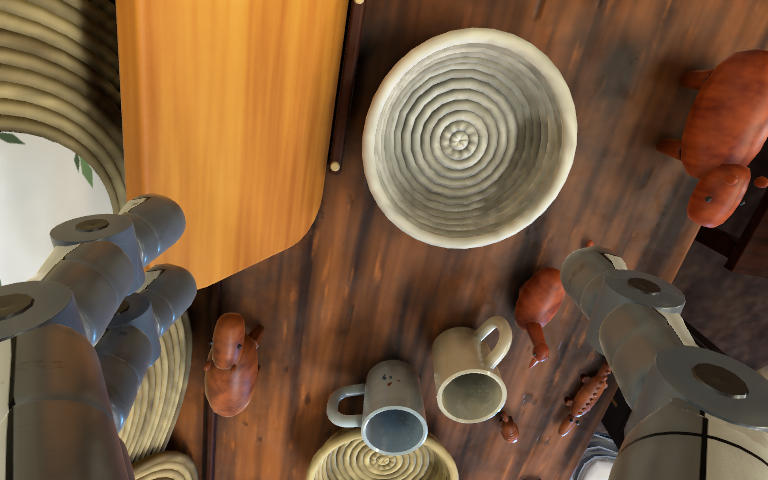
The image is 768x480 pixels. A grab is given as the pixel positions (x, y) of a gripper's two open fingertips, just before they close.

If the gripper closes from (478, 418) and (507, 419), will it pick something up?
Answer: No

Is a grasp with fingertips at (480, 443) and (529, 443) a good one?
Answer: No

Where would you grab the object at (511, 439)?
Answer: [[489, 421], [525, 420]]

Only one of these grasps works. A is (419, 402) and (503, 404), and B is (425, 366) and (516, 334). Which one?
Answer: B

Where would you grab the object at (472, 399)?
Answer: [[423, 359], [511, 363]]

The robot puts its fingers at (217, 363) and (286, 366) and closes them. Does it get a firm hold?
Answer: No

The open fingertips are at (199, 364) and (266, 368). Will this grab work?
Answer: Yes

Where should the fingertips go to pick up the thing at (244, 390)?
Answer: [[188, 360], [274, 374]]

